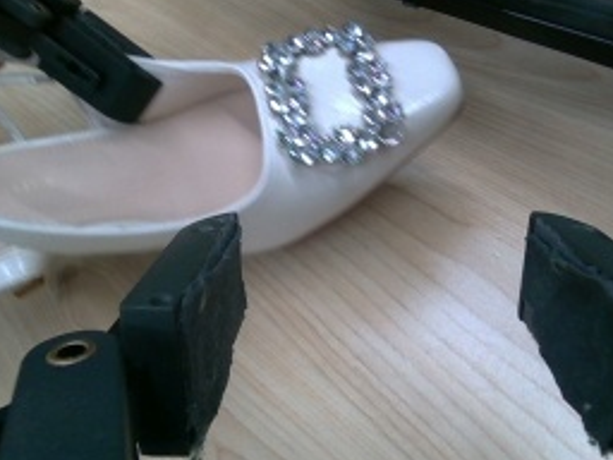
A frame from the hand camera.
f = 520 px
1. Suppose the rhinestone buckle is rotated so it points at the shoe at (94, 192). Does it then point left or right in the camera's view?
left
2. Which has fewer pixel columns between it and the image's left edge: the rhinestone buckle or the shoe?
the shoe
